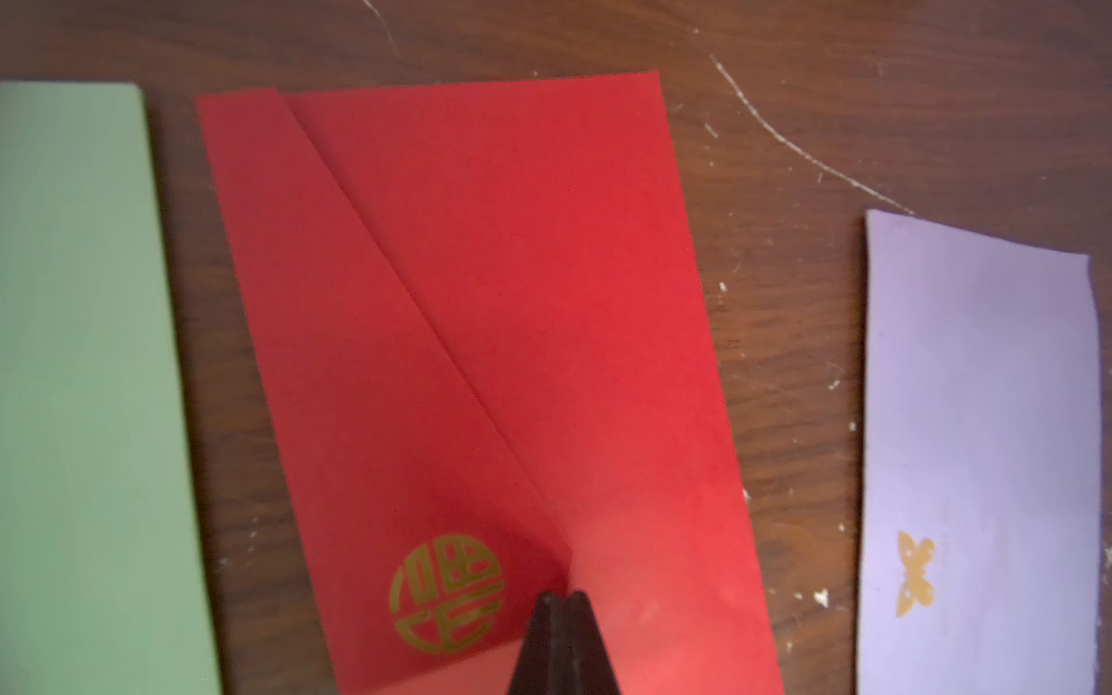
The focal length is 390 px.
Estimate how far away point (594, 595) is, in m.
0.097
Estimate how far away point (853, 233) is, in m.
0.125
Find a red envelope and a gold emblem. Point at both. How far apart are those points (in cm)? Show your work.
Red envelope: pixel (511, 302), depth ≈ 9.7 cm
Gold emblem: pixel (446, 593), depth ≈ 8.8 cm
Offset in the image plane ≈ 6.4 cm
Depth offset = 9.7 − 8.8 = 0.9 cm
Straight-line distance = √(offset in the image plane² + depth offset²) = √(6.4² + 0.9²) = 6.5 cm
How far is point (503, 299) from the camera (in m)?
0.097
